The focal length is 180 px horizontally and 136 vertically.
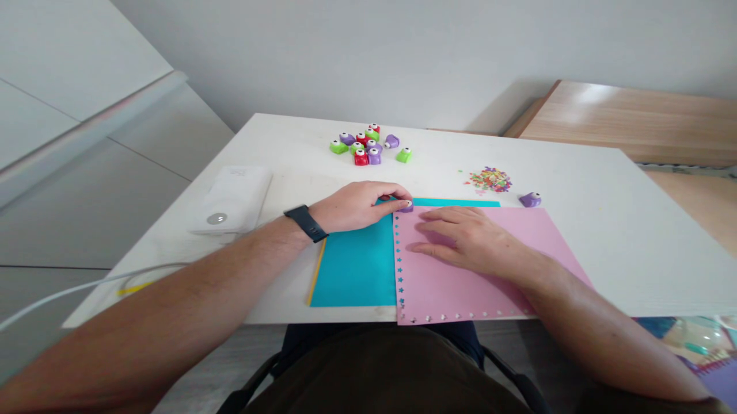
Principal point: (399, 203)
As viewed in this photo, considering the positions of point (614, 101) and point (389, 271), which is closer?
point (389, 271)

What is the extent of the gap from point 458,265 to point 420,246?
5.8 centimetres

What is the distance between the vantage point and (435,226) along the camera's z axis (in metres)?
0.24

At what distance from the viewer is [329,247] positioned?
0.26 metres

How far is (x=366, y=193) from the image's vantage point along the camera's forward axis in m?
0.22

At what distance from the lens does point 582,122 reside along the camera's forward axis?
0.80 m

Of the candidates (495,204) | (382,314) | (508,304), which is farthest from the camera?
(495,204)

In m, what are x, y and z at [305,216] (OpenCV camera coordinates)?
(-0.100, 0.018, 0.191)

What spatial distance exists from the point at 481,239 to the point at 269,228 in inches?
9.07

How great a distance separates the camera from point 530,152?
18.06 inches

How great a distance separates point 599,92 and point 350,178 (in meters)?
1.07

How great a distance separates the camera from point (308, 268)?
241 millimetres

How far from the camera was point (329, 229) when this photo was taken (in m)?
0.20

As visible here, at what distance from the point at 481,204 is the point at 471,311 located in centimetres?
22.5

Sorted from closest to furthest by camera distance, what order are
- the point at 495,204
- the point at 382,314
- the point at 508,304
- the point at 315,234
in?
1. the point at 315,234
2. the point at 382,314
3. the point at 508,304
4. the point at 495,204

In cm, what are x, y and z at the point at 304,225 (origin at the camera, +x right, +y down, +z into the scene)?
(-9.8, 3.0, 18.6)

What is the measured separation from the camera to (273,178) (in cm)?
31.3

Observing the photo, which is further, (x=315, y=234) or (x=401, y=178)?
(x=401, y=178)

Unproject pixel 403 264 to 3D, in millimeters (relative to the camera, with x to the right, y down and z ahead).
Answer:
(6, 114, 255)

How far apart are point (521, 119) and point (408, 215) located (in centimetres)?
92.0

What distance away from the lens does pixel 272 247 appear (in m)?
0.17

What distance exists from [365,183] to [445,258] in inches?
6.58

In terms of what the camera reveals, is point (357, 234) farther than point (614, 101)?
No
